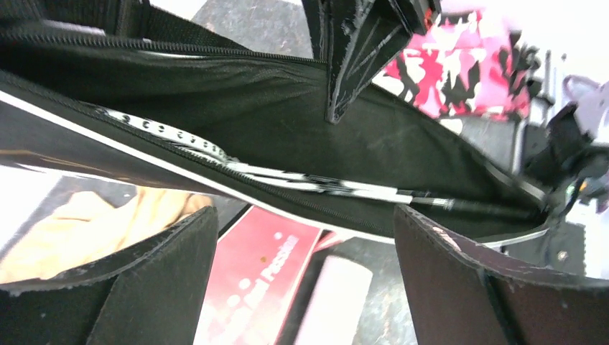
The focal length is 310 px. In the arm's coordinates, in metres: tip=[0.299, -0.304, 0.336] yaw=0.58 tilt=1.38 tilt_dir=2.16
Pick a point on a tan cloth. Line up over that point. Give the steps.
Tan cloth: pixel (90, 229)
Where the gripper would land: (315, 293)
Gap right in the image: about -0.314 m
Gap up in the image: about 0.083 m
Image right, in the arm's axes = (cos(yaw), sin(yaw)) = (cos(0.58), sin(0.58)) = (0.836, 0.548)
Image up, in the arm's axes = (-sin(yaw), cos(yaw)) = (-0.548, 0.836)
Move = gap right * image right + gap up * image up = -0.314 * (0.836, 0.548) + 0.083 * (-0.548, 0.836) = (-0.308, -0.103) m
New position = tip + move = (0.299, -0.304) + (-0.308, -0.103) = (-0.009, -0.407) m
Distance to move = sqrt((-0.308)^2 + (-0.103)^2) = 0.325 m
Lined up before the move (within 0.02 m)? 0.325 >= 0.02, so no
